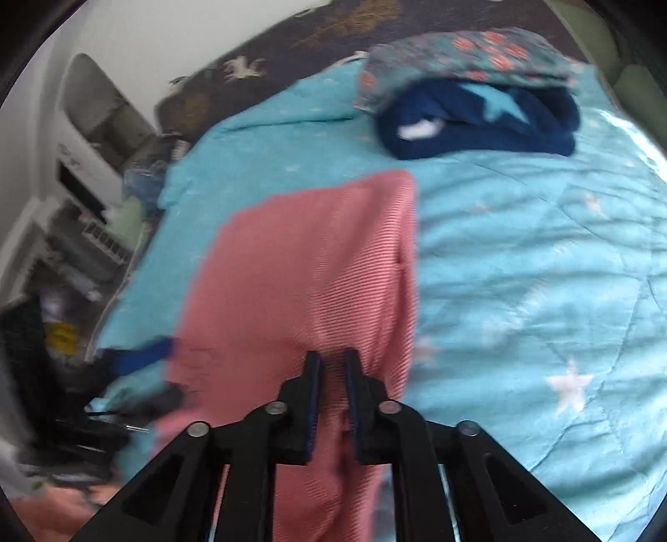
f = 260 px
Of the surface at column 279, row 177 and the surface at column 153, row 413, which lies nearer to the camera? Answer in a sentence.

Pretty sure it's the surface at column 153, row 413.

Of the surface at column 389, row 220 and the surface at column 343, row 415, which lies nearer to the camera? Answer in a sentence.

Pretty sure it's the surface at column 343, row 415.

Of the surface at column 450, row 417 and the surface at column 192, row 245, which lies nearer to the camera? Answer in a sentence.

Pretty sure it's the surface at column 450, row 417.

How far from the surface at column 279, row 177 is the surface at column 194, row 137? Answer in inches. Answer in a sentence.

I get 42.6 inches.

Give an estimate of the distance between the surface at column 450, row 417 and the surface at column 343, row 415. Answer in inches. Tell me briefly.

About 1.9 inches apart.

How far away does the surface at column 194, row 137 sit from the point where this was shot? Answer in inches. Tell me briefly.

About 37.1 inches from the camera.

